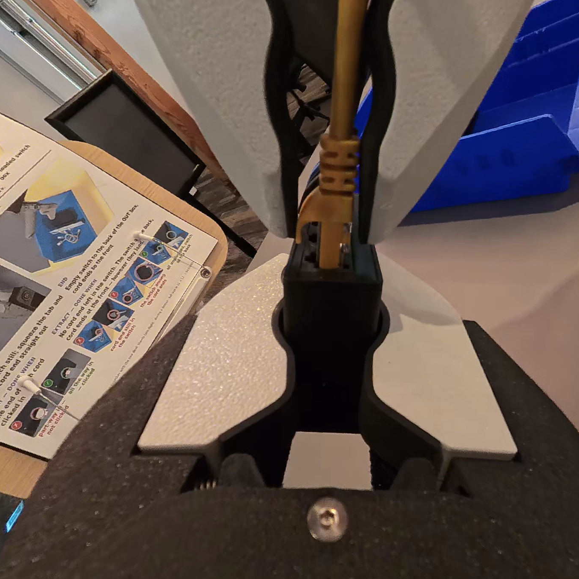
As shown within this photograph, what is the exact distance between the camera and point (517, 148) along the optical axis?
0.946 feet

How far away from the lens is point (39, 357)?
0.380m

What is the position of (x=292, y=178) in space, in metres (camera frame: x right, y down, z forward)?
(0.001, -0.024, 0.072)

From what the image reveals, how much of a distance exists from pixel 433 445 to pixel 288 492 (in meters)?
0.028

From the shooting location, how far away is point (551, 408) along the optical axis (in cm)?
6.5

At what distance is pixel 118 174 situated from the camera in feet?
1.452

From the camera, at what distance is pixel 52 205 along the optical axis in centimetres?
41.0

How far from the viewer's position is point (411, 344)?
83 millimetres

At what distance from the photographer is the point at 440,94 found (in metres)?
0.058

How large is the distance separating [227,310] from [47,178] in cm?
42.1

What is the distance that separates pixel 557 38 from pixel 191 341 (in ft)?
1.730

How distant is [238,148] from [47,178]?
0.438 meters

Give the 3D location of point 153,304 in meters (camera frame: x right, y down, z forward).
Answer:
(-0.153, 0.017, 0.422)

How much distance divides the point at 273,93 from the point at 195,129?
3.224 meters

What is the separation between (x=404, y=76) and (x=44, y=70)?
4573mm

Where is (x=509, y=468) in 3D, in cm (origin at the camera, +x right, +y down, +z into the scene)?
(3.9, 3.1, 5.7)

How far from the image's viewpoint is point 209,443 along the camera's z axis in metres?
0.066

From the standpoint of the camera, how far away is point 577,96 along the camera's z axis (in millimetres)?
302
